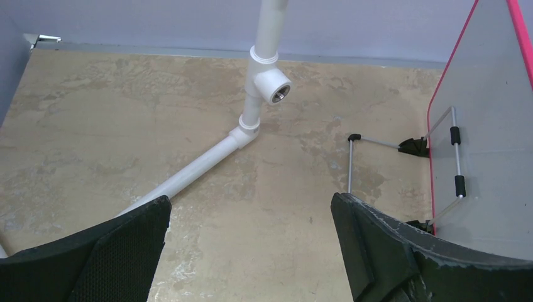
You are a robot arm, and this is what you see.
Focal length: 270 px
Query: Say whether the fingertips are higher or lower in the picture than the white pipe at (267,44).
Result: The fingertips are lower in the picture.
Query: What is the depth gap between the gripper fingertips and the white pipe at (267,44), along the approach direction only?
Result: Close to 0.200 meters.
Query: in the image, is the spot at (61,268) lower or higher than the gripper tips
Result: The spot at (61,268) is lower in the image.
